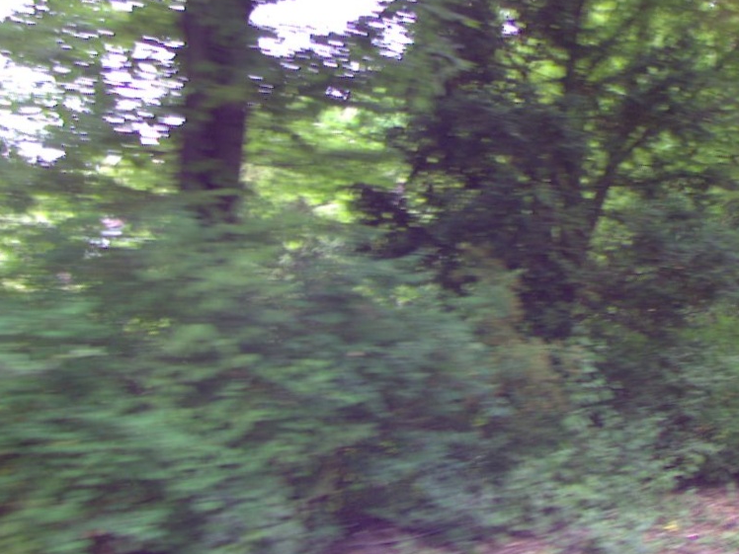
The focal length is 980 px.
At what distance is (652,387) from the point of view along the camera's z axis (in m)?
8.81

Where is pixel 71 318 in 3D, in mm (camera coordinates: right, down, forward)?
(-1434, 190, 4612)

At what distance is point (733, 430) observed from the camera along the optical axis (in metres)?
8.13

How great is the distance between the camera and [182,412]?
194 inches

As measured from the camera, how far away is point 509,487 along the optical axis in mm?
6397

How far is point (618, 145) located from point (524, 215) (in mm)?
1318

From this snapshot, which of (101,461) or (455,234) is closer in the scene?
(101,461)

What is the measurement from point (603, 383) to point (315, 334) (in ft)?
11.7

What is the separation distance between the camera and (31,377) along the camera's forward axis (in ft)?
13.7

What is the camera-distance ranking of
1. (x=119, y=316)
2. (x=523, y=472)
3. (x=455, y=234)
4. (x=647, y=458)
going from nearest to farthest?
(x=119, y=316), (x=523, y=472), (x=647, y=458), (x=455, y=234)

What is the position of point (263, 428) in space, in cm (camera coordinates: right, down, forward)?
(-55, 75, 500)

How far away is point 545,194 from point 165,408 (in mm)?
5156

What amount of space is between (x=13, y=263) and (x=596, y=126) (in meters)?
5.67

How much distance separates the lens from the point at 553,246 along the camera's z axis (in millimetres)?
8673

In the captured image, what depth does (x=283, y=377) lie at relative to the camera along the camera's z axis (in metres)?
4.84

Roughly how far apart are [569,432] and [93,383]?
3822mm

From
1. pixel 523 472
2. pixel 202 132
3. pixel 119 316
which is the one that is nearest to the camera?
pixel 119 316

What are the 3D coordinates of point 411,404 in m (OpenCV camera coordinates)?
(0.24, 0.71, 5.69)

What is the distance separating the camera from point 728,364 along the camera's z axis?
8.82 meters

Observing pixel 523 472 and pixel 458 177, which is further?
pixel 458 177

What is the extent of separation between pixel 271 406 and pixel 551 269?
4062mm

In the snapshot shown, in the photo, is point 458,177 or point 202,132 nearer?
point 202,132

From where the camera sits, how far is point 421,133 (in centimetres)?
851
